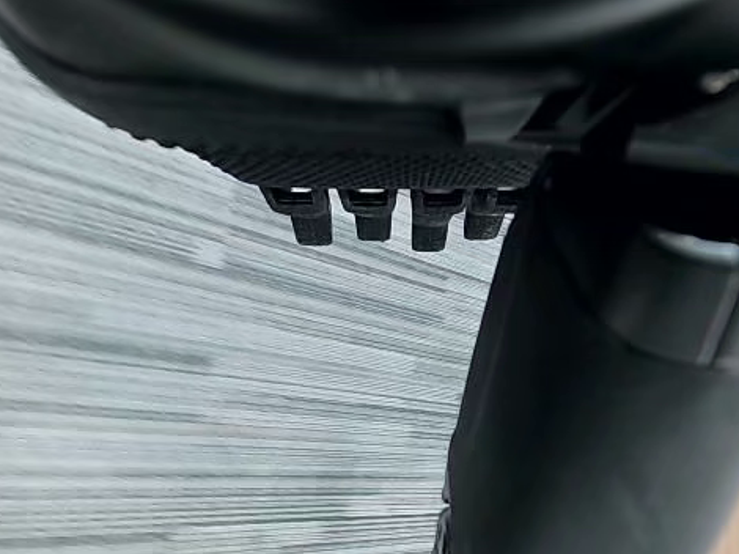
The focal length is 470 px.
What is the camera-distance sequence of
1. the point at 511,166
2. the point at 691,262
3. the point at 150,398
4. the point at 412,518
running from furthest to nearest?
the point at 412,518 → the point at 150,398 → the point at 511,166 → the point at 691,262

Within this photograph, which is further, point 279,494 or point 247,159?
point 279,494

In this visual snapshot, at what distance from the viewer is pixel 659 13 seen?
0.135 feet

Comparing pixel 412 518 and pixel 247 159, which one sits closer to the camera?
pixel 247 159

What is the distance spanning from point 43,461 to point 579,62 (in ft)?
1.947

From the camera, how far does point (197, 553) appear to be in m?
0.536

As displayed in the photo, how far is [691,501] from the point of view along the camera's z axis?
47 mm

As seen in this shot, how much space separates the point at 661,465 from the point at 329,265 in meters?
0.659

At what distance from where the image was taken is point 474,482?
0.191 feet

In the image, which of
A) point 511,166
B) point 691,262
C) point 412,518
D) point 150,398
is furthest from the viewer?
point 412,518

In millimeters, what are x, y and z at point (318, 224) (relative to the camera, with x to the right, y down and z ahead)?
(-17, -17, 160)

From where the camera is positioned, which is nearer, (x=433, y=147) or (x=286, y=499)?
(x=433, y=147)

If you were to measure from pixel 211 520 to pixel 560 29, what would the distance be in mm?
632

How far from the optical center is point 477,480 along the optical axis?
2.26 inches

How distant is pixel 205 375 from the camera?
1.890ft

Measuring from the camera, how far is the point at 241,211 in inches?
25.16

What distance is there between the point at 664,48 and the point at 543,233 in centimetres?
1.9

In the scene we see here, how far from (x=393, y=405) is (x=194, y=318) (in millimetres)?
323

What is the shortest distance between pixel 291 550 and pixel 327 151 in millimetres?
658

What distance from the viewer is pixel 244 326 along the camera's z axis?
0.614 meters

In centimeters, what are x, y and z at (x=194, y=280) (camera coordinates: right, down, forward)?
(-21.4, 0.6, 59.1)

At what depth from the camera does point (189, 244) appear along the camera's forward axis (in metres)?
0.595

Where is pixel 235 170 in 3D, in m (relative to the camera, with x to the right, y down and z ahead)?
(-0.022, -0.017, 0.081)
